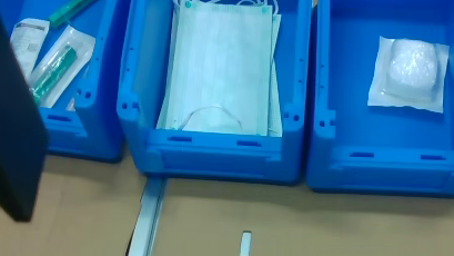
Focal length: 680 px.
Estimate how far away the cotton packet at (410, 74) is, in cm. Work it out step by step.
True size ≈ 6.7 cm
Opposite edges: (374, 70), (444, 78)
Size in the image = √((444 − 374)² + (78 − 70)²) = 70 px
Distance from the camera = focal length × true size / size in the image = 680 × 6.7 / 70 = 65.1 cm
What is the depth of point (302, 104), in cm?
53.9
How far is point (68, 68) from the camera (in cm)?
68.2
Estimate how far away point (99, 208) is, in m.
0.62
